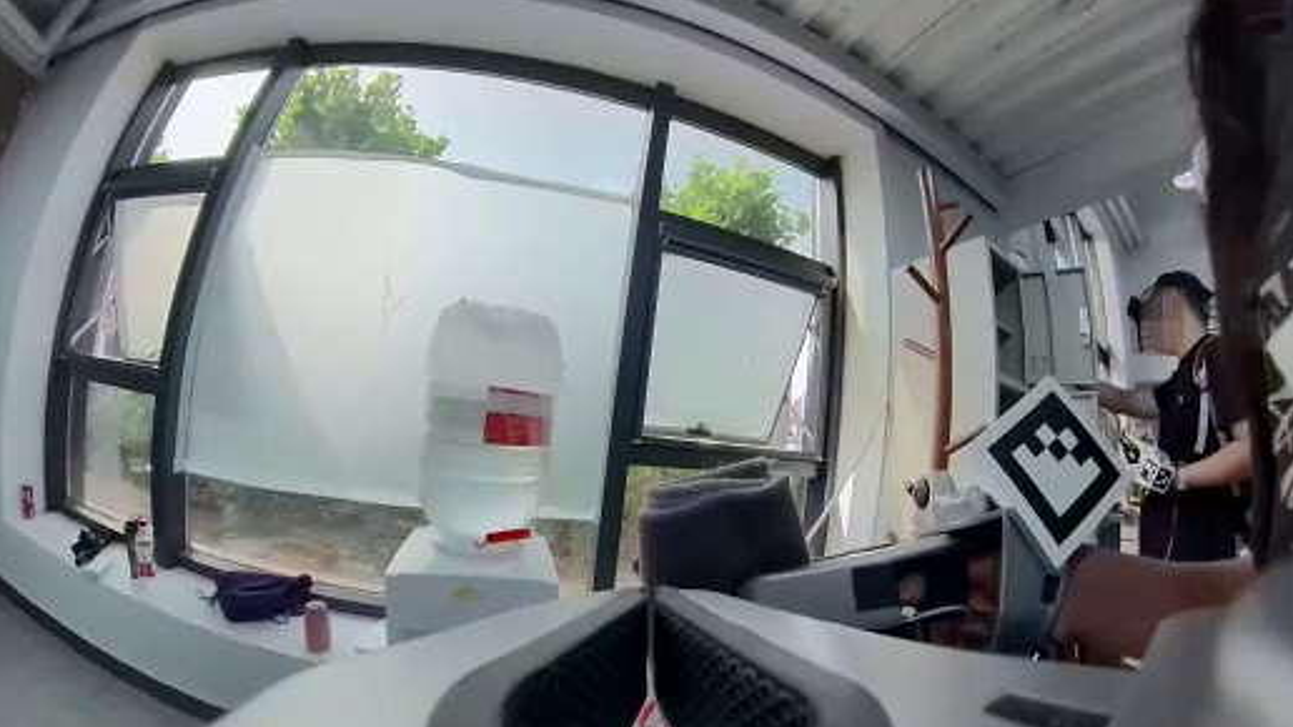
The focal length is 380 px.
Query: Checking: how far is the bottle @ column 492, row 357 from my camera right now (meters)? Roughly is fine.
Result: About 0.65 meters.
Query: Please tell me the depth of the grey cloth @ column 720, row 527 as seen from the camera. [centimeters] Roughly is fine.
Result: About 17 centimeters.
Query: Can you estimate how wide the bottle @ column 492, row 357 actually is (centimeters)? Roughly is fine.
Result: About 23 centimeters.
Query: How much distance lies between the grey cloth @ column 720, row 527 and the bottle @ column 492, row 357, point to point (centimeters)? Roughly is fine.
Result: About 58 centimeters.
